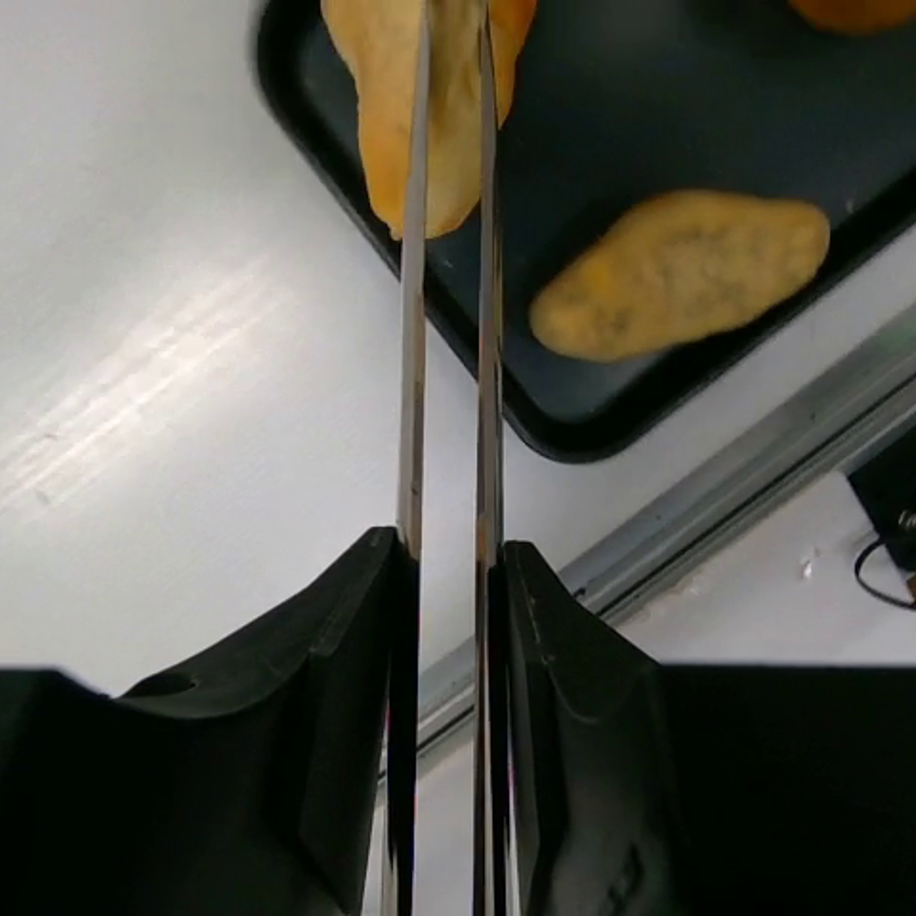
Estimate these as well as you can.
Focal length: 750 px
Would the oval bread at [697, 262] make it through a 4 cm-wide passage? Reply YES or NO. NO
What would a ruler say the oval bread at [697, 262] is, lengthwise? It measures roughly 13.1 cm.
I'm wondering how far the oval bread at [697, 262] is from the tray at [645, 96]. I'd say 8.1 cm.
